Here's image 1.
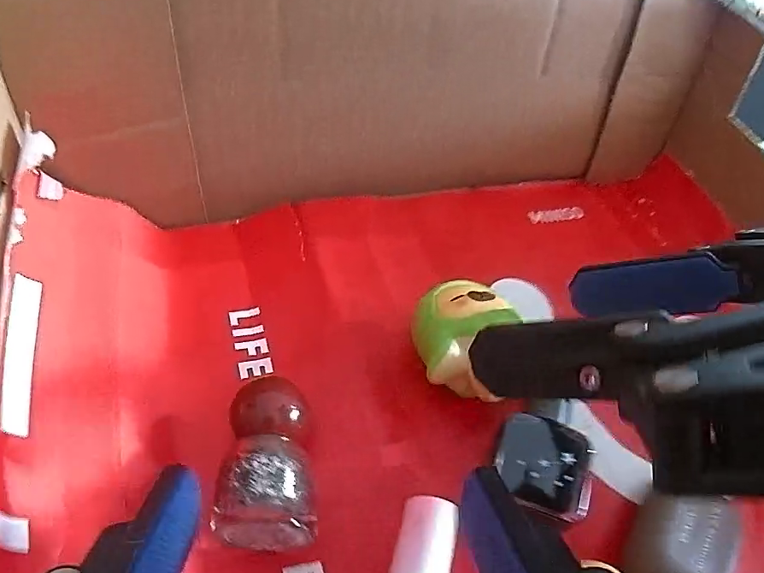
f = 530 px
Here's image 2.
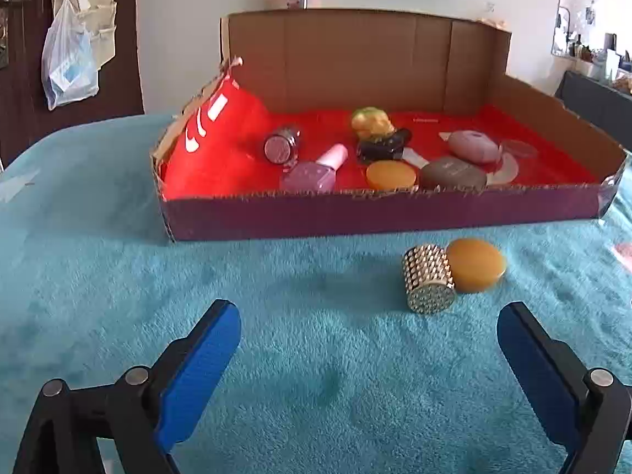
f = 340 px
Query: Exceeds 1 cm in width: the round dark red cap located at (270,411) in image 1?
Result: yes
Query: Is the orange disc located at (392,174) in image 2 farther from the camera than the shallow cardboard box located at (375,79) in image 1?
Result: yes
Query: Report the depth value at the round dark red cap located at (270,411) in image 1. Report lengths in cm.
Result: 16.3
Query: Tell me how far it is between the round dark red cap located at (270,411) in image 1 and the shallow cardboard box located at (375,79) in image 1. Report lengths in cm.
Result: 14.0
